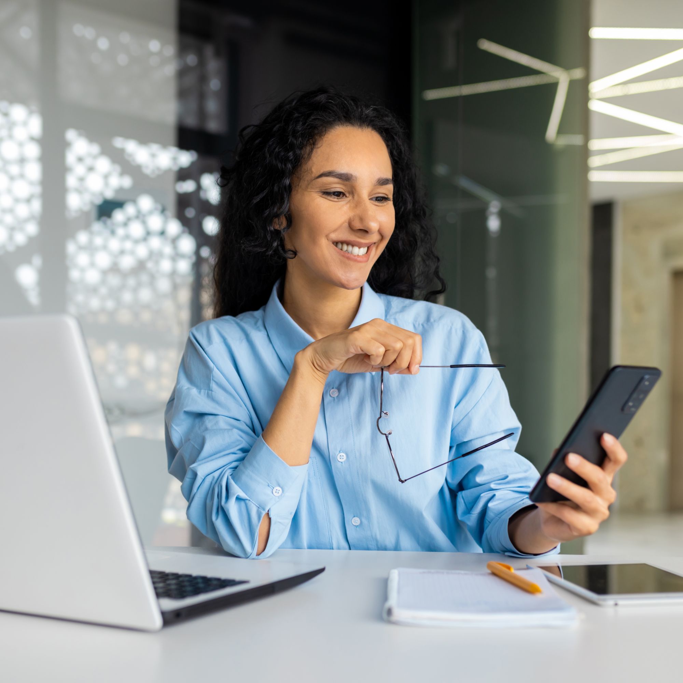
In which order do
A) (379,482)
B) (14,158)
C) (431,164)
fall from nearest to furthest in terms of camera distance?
1. (379,482)
2. (14,158)
3. (431,164)

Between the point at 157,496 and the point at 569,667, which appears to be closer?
the point at 569,667

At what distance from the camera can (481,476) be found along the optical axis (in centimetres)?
141

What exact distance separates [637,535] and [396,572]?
5.53m

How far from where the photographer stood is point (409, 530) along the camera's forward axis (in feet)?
4.73

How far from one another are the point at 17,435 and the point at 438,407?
0.91 meters

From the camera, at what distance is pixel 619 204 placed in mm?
7605

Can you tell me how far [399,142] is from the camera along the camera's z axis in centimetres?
185

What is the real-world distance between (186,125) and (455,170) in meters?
1.28

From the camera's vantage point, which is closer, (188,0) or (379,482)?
(379,482)

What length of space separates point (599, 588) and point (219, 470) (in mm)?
666

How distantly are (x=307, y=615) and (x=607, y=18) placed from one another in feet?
9.74

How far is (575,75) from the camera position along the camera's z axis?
2932mm

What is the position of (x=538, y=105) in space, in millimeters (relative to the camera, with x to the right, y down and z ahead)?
(804, -961, 3021)

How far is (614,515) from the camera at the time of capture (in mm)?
7031

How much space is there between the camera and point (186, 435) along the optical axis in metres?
1.42

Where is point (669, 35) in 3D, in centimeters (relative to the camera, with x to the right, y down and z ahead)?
(125, -116, 281)

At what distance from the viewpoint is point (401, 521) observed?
4.72 feet

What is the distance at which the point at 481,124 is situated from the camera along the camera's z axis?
3.25 m

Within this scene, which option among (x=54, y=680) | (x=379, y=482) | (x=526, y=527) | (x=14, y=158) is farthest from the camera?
(x=14, y=158)

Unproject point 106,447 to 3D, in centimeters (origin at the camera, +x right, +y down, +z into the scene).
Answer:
(-22, 10, 70)

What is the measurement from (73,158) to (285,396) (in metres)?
2.34

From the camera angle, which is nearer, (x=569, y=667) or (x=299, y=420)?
(x=569, y=667)
